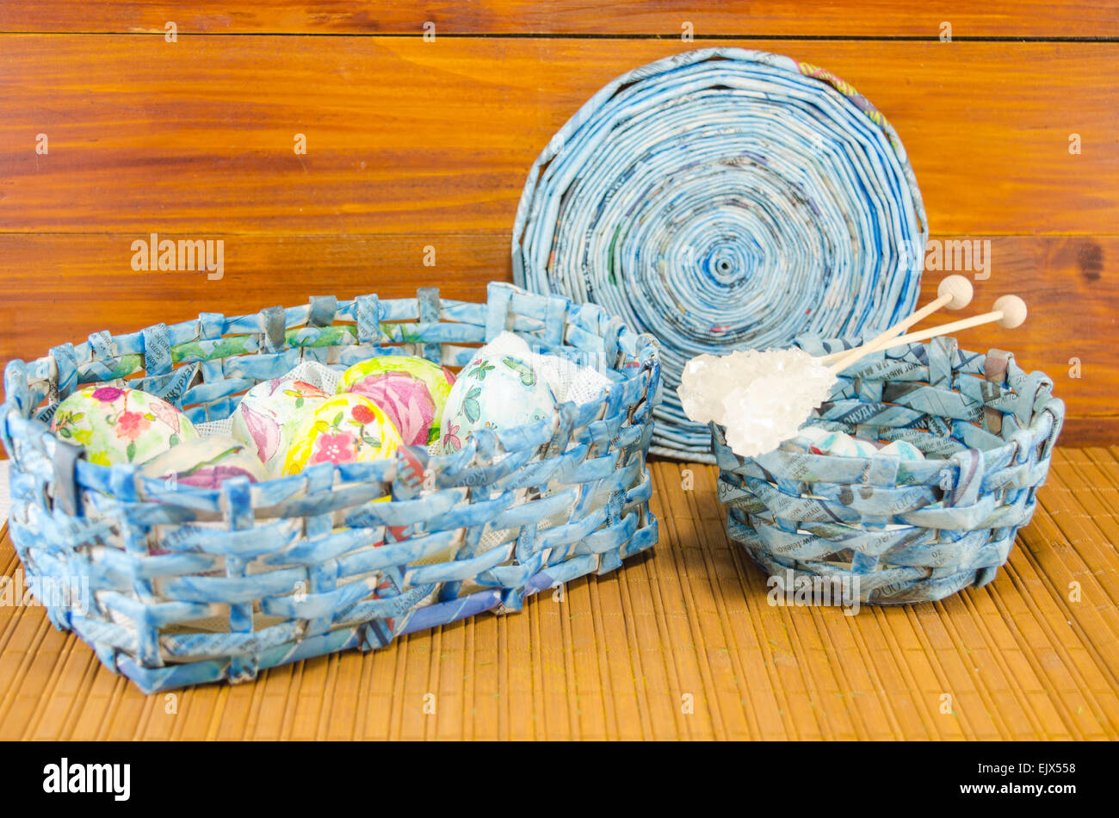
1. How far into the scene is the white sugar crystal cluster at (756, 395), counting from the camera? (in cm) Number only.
58.9
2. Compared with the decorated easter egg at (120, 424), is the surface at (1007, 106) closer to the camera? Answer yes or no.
no
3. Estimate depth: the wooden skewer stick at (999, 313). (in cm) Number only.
65.6
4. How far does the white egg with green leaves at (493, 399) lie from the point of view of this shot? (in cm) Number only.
62.0
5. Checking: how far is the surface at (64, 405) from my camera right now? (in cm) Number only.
59.6
